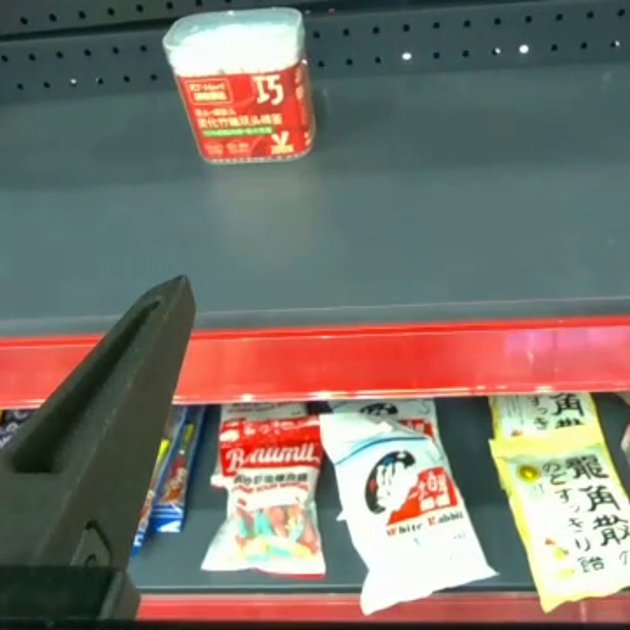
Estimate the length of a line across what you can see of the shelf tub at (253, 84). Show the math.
Actual size ≈ 8.6 cm
Endpoints: (179, 93), (309, 79)
Size in the image = √((309 − 179)² + (93 − 79)²) = 131 px
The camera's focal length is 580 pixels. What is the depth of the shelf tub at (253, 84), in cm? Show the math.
Depth = focal length × actual size / size in the image = 580 × 8.6 / 131 = 38.1 cm
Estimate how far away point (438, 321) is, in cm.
29.0
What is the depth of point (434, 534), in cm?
58.3
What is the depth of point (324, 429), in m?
0.64
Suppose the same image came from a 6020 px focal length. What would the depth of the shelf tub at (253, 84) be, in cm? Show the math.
Depth = focal length × actual size / size in the image = 6020 × 8.6 / 131 = 395.2 cm
